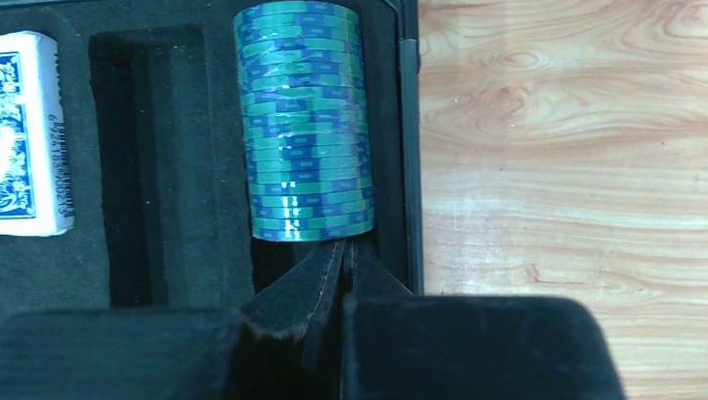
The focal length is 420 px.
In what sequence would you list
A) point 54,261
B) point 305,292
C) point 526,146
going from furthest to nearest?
point 526,146 > point 54,261 > point 305,292

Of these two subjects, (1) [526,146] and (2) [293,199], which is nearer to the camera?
(2) [293,199]

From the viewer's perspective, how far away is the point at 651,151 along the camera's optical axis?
0.169 metres

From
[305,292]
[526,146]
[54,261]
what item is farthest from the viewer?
[526,146]

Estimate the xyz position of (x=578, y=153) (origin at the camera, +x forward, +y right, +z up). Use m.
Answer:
(0.172, 0.095, 0.020)

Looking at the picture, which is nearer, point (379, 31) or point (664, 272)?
point (379, 31)

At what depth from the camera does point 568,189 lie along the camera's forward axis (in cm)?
17.5

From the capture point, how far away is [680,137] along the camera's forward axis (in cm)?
16.7

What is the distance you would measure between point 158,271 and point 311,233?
81 mm

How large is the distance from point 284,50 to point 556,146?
0.122 m

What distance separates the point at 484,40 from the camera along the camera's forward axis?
6.71 inches

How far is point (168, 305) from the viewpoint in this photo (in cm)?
16.8

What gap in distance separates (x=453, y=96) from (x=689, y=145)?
10.0 cm

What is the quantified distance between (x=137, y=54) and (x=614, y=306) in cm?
22.1

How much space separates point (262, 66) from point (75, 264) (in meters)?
0.098

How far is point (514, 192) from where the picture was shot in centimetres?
17.8

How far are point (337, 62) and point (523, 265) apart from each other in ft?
0.403

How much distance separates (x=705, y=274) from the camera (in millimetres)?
173

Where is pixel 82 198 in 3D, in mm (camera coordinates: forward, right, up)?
(143, -93, 1)

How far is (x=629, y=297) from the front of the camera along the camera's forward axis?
17.8cm

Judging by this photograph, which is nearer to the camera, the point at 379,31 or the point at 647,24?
the point at 379,31

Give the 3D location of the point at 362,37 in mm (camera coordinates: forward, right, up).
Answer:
(127, 3, 51)

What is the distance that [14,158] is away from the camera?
0.138 metres
